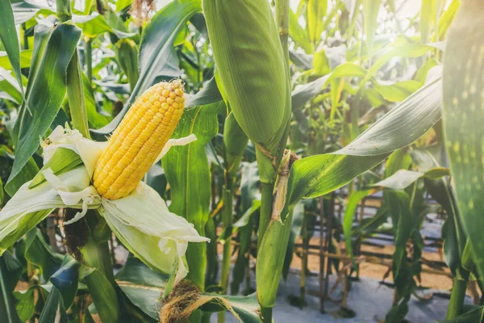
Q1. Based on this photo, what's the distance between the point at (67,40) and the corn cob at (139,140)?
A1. Just about 15.8 cm.

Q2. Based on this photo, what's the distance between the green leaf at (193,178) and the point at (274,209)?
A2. Just about 24.3 cm.

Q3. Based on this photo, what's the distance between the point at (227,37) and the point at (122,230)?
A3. Just about 26.2 cm.

